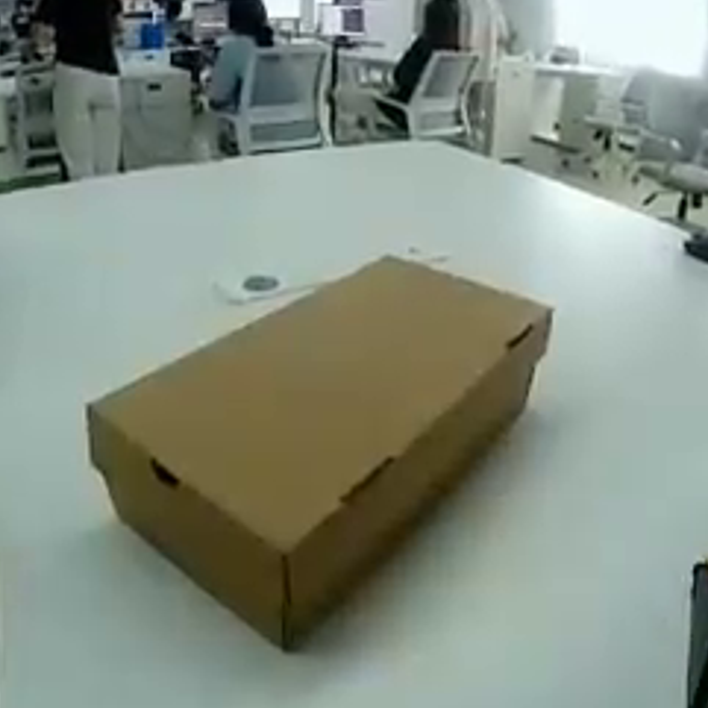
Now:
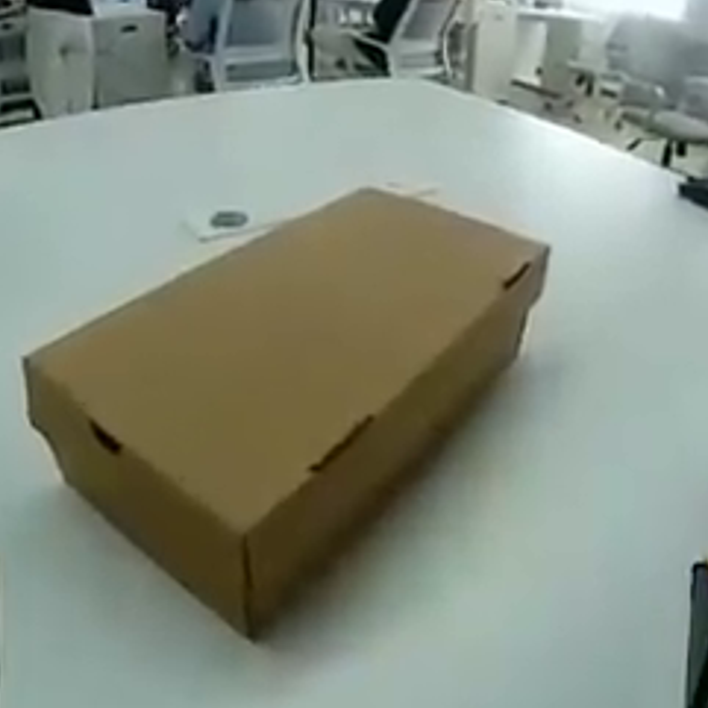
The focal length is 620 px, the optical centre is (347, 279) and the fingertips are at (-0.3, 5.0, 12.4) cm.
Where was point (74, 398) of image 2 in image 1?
[135, 439]
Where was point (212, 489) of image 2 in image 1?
[258, 514]
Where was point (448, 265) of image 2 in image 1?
[457, 328]
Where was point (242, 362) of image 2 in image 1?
[281, 412]
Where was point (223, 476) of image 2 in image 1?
[267, 503]
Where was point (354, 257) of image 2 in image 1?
[373, 320]
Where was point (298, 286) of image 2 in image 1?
[325, 346]
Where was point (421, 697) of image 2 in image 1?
[435, 705]
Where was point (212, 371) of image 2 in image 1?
[256, 419]
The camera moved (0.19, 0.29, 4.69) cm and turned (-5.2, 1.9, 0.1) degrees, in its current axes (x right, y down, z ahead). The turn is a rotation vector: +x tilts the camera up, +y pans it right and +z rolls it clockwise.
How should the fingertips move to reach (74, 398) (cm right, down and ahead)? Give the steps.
In image 1: (135, 439)
Lens distortion: too large to triangulate
Estimated depth ≈ 25.5 cm
Right of the camera ≈ -12.2 cm
Down from the camera ≈ 5.3 cm
From the fingertips = (right, down, depth) − fingertips = (-12.2, 5.3, 25.5) − (-0.3, 5.0, 12.4) = (-11.9, 0.3, 13.1) cm
Would closing now pinch that exact spot? no
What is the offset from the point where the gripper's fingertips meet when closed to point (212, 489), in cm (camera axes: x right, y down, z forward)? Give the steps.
In image 1: (258, 514)
Lens distortion: too large to triangulate
Estimated depth ≈ 21.7 cm
Right of the camera ≈ -5.0 cm
Down from the camera ≈ 7.8 cm
From the fingertips = (right, down, depth) − fingertips = (-5.0, 7.8, 21.7) − (-0.3, 5.0, 12.4) = (-4.7, 2.8, 9.3) cm
Would closing now pinch that exact spot? no
